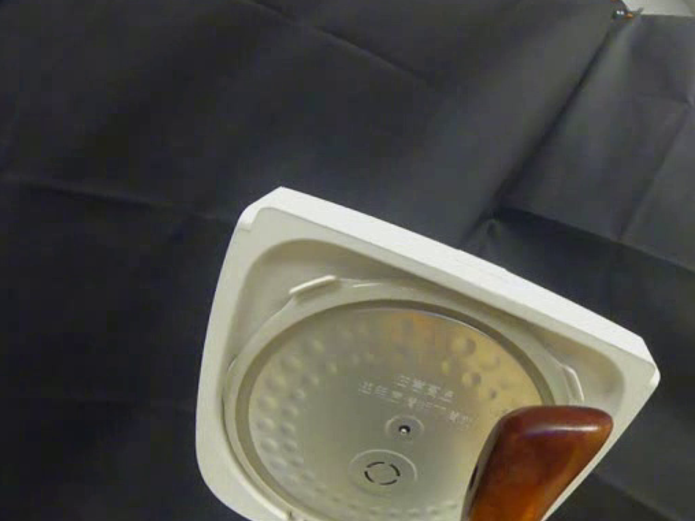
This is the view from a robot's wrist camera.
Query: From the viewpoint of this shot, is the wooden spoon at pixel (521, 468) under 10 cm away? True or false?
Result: true
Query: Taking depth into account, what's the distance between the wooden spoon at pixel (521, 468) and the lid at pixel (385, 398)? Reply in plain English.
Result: The Euclidean distance from the wooden spoon at pixel (521, 468) to the lid at pixel (385, 398) measures 14.3 cm.
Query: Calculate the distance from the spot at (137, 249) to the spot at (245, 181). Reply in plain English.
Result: Measured point to point, the spot at (137, 249) and the spot at (245, 181) are 20.2 cm apart.
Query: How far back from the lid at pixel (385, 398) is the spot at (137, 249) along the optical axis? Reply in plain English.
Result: The extra depth of the spot at (137, 249) over the lid at pixel (385, 398) is 40.8 cm.
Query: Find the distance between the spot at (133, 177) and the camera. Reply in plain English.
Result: From the lens, the spot at (133, 177) is about 58.7 cm away.
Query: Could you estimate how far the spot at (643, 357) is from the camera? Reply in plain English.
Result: Along the camera's viewing axis, the spot at (643, 357) is 17.8 cm out.
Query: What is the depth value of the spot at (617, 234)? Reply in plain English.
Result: Looking through the camera, the spot at (617, 234) is about 66.8 cm away.
